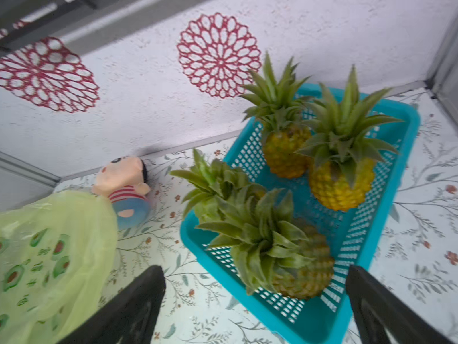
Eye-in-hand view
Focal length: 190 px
Picture the gripper moving 2.6 inches forward the way it points: would its fingertips end up short of the pineapple at (356, 153)?
A) Yes B) No
Answer: A
When the pineapple at (356, 153) is moved to the teal basket at (314, 320), is the motion up or down in the image?
A) up B) down
Answer: B
From the camera's view, does the teal basket at (314, 320) sit left or right of the gripper?
A) right B) left
Answer: A
gripper needs to line up with the pineapple at (356, 153). which way should it move sideways, left or right?
A) right B) left
Answer: A
